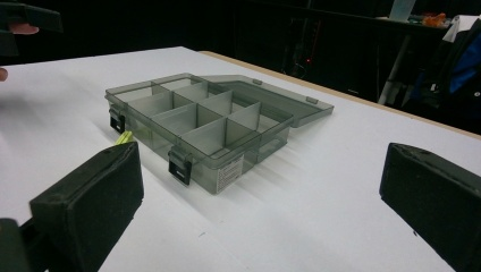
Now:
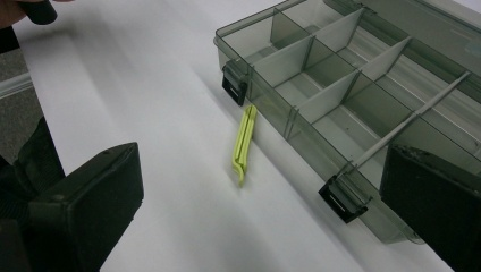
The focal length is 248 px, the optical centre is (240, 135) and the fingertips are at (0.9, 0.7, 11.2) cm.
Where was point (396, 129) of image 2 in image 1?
[211, 123]
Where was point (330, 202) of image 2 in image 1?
[176, 175]
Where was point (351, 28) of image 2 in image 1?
[204, 92]
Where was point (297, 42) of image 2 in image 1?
[161, 93]
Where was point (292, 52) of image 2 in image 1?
[159, 99]
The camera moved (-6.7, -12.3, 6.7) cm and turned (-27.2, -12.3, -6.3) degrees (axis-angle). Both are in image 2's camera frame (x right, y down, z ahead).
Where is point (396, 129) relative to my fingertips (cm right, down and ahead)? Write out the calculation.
Same point in image 1: (211, 123)
Lens distortion: small
With the camera's turn undone = (211, 123) rotated by (27.2, 12.3, 6.3) degrees = (274, -9)
Disparity in y = -9 − 129 = -138 px
Pixels from centre = -9 − 135 = -144 px
Depth = (focal length × move down − pixels from centre × move ahead) ÷ disparity = (248 × (-12.3) − (-144) × 6.7) ÷ (-138) = (-3050.4 − (-964.8)) ÷ (-138) = -2085.6 ÷ (-138) = 15.1 cm
Right of the camera = (x − centre x) × depth ÷ focal length = (396 − 240) × 15.1 ÷ 248 = 9.5 cm
Down from the camera = (y − centre y) × depth ÷ focal length = (129 − 135) × 15.1 ÷ 248 = -0.4 cm
From the fingertips = (right, down, depth) − fingertips = (9.5, -0.4, 15.1) − (0.9, 0.7, 11.2) = (8.6, -1.1, 3.9) cm
Is that point where the fingertips would close? no
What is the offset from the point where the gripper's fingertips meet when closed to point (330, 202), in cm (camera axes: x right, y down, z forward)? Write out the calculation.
Same point in image 1: (176, 175)
Lens distortion: small
With the camera's turn undone = (176, 175) rotated by (27.2, 12.3, 6.3) degrees = (233, 50)
Disparity in y = 50 − 202 = -152 px
Pixels from centre = 50 − 135 = -85 px
Depth = (focal length × move down − pixels from centre × move ahead) ÷ disparity = (248 × (-12.3) − (-85) × 6.7) ÷ (-152) = (-3050.4 − (-569.5)) ÷ (-152) = -2480.9 ÷ (-152) = 16.3 cm
Right of the camera = (x − centre x) × depth ÷ focal length = (330 − 240) × 16.3 ÷ 248 = 5.9 cm
Down from the camera = (y − centre y) × depth ÷ focal length = (202 − 135) × 16.3 ÷ 248 = 4.4 cm
From the fingertips = (right, down, depth) − fingertips = (5.9, 4.4, 16.3) − (0.9, 0.7, 11.2) = (5.0, 3.7, 5.1) cm
Is that point where the fingertips would close? no
